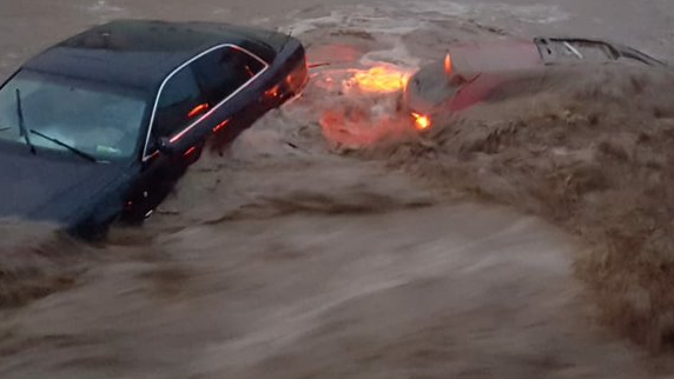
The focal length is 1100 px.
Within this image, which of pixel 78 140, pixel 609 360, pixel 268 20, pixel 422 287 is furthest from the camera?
pixel 268 20

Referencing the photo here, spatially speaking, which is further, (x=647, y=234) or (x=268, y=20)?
(x=268, y=20)

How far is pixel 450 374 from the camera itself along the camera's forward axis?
5038 millimetres

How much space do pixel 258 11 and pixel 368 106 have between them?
3822mm

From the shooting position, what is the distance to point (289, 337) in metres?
5.52

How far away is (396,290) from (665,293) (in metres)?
1.44

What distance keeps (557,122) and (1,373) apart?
445cm

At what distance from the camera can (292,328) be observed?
561cm

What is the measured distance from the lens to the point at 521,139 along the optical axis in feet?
25.9

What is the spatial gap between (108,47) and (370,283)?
3.12 m

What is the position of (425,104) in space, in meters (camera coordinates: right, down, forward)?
(0.68, -0.65, 8.32)

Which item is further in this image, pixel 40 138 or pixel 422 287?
pixel 40 138

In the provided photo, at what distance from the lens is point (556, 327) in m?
5.43

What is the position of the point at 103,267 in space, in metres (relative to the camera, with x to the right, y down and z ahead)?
(-1.35, 0.45, 6.57)

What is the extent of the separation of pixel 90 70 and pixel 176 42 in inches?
30.6

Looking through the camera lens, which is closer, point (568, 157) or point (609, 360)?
point (609, 360)

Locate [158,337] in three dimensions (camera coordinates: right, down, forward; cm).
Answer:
(-87, 73, 558)

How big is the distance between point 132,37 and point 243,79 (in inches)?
34.4

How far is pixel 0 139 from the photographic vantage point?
7514mm

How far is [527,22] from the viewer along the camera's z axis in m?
12.7

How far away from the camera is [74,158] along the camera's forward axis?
7242mm

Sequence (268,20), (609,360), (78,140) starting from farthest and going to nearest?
1. (268,20)
2. (78,140)
3. (609,360)

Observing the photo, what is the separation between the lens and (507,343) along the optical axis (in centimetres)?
529
